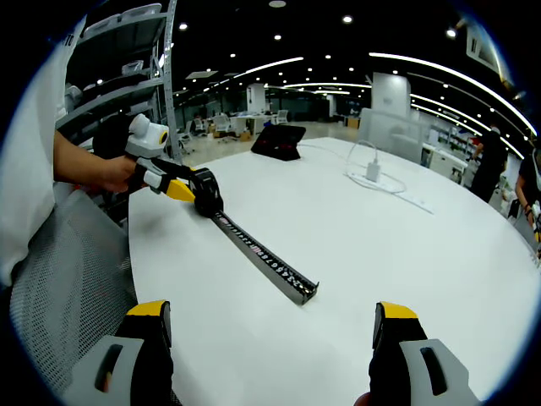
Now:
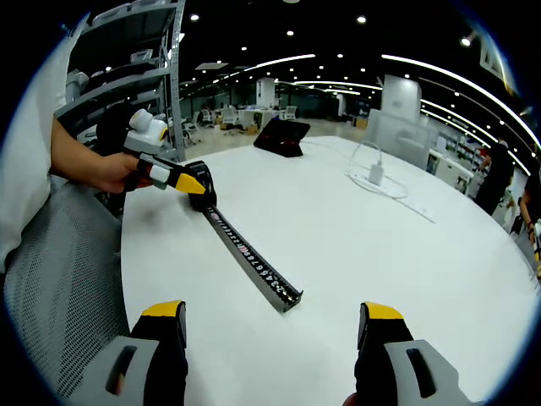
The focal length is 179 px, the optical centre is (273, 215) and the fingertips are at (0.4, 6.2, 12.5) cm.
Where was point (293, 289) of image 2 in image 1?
[309, 282]
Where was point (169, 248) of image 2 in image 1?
[181, 253]
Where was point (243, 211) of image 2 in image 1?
[249, 215]
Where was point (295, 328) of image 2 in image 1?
[309, 322]
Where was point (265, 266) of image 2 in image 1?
[280, 263]
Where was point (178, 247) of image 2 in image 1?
[190, 252]
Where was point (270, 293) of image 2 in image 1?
[288, 287]
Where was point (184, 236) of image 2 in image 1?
[194, 241]
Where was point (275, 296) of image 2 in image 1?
[292, 290]
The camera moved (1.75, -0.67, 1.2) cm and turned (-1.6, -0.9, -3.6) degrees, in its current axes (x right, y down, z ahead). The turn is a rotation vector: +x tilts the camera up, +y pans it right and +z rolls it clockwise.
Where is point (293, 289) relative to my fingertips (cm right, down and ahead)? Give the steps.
In image 1: (309, 282)
Lens distortion: small
Corrected for the turn = (309, 282) rotated by (1.6, 0.9, 3.6) degrees = (307, 279)
Shift in x = 307 - 293 = 14 px
Pixels from centre = 307 - 273 = 34 px
Depth = (focal length * move right - pixels from centre * move ahead) / shift = (179 * 1.75 - 34 * 1.2) / 14 = (313.25 - 40.8) / 14 = 272.45 / 14 = 19.5 cm
Right of the camera ≈ 2.4 cm
Down from the camera ≈ 8.6 cm
Offset = (right, down, depth) - fingertips = (2.4, 8.6, 19.5) - (0.4, 6.2, 12.5) = (2.0, 2.4, 7.0) cm
Between the fingers? no
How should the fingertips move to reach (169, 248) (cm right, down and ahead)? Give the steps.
In image 1: (181, 253)
Lens distortion: too large to triangulate
Depth ≈ 24.6 cm
Right of the camera ≈ -16.4 cm
Down from the camera ≈ 5.2 cm
Offset = (right, down, depth) - fingertips = (-16.4, 5.2, 24.6) - (0.4, 6.2, 12.5) = (-16.8, -1.0, 12.1) cm
Between the fingers? no
